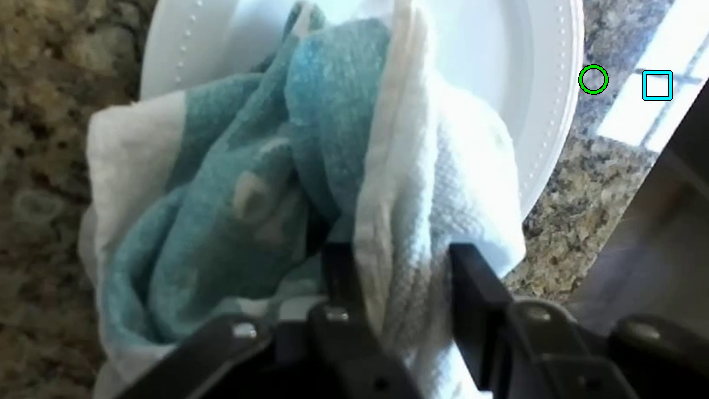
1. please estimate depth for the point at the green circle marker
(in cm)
30.9 cm.
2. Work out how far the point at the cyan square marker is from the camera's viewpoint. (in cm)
33.6 cm.
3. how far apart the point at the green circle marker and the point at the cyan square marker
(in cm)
4.8 cm.
